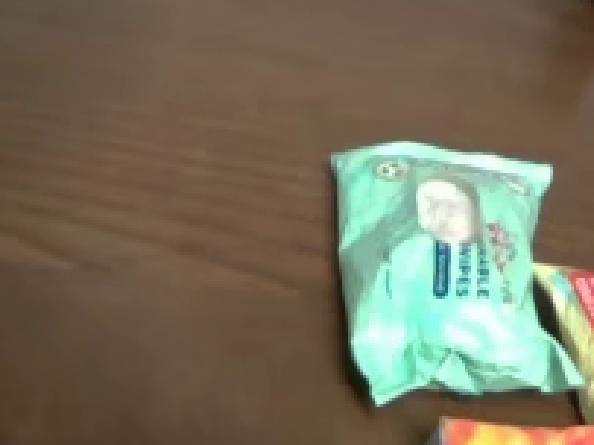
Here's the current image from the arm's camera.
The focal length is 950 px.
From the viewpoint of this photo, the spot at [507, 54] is 46.4 cm away.
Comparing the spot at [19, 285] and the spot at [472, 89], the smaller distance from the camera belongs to the spot at [19, 285].
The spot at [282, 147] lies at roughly 37.9 cm from the camera.
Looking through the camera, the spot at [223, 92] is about 39.9 cm away.
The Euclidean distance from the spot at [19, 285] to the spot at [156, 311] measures 4.3 cm.
